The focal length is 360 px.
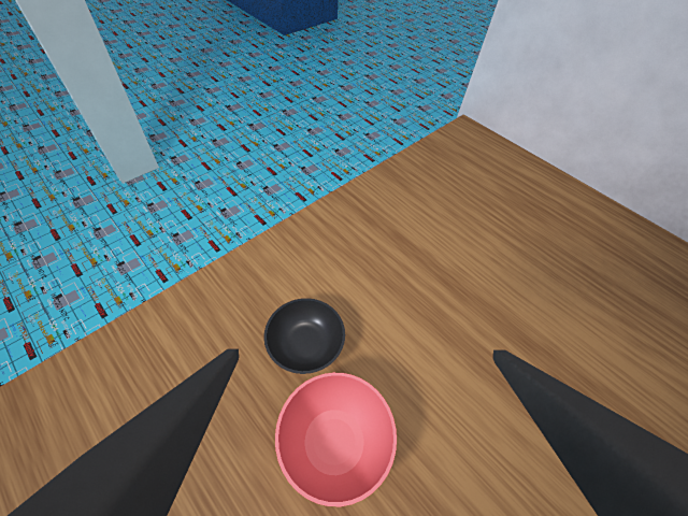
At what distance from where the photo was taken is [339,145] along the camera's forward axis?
65.60 inches

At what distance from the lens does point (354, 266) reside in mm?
494

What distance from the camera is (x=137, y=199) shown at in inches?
54.71

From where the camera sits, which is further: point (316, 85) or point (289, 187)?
point (316, 85)

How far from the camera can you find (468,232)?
0.543 metres

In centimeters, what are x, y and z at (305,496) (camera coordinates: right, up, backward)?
(-3.2, -19.7, -29.7)

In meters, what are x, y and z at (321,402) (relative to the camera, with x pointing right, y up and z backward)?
(-0.023, -0.151, -0.374)

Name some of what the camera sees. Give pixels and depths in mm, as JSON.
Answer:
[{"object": "bowl", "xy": [335, 440], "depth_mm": 362}]

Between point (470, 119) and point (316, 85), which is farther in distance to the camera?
point (316, 85)

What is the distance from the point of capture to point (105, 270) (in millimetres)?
1196

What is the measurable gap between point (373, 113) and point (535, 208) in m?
1.427

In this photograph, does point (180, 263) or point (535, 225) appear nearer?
point (535, 225)

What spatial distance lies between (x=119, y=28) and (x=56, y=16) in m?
1.526

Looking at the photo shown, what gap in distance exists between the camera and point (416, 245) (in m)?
0.522

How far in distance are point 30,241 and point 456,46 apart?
2.514 metres

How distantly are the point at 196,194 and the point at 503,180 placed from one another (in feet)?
3.897

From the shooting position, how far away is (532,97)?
618mm

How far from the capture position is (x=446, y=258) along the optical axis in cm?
51.2
